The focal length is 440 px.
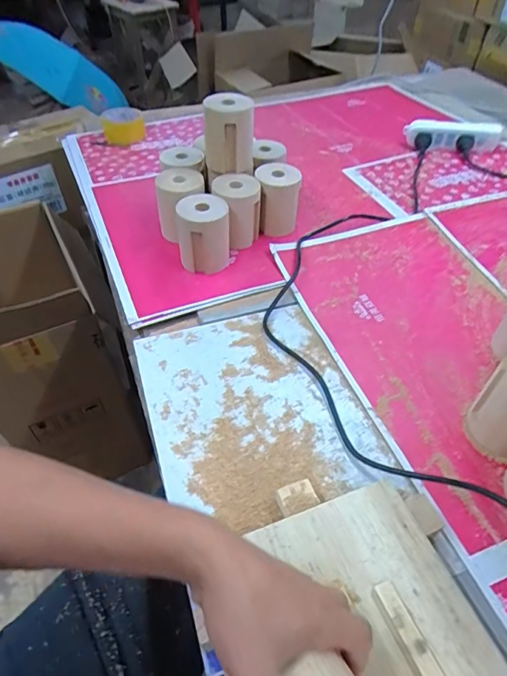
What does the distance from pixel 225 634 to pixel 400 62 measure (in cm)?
187.9

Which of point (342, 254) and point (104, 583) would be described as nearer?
point (104, 583)

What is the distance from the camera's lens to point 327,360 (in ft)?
1.989

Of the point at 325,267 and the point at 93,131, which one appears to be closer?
the point at 325,267

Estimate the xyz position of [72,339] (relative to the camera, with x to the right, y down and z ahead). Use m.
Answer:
(-0.348, 0.004, 0.851)

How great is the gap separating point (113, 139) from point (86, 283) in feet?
1.323

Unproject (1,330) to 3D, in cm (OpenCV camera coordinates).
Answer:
(-42.1, -1.2, 73.5)

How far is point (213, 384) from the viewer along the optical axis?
0.575 meters

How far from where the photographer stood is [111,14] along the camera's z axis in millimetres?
2072

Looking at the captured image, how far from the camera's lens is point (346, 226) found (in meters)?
0.789

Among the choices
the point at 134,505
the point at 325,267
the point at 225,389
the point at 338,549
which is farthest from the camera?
the point at 325,267

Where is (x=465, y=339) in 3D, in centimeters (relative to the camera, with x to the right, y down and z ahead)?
(30.6, 0.2, 63.8)

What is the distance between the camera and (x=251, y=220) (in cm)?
74.1

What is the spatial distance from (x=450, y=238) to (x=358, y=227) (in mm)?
163

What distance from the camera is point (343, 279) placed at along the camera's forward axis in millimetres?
717

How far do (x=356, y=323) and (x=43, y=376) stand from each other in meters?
0.629

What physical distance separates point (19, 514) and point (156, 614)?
25.1 cm

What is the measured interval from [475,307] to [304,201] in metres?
0.364

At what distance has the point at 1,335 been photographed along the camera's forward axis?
2.456 feet

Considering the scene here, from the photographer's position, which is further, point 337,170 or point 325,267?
point 337,170

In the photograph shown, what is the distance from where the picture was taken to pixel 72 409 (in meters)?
0.973

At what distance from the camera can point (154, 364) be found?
596mm

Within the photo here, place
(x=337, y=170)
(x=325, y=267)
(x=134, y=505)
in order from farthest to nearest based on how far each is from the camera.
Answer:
1. (x=337, y=170)
2. (x=325, y=267)
3. (x=134, y=505)
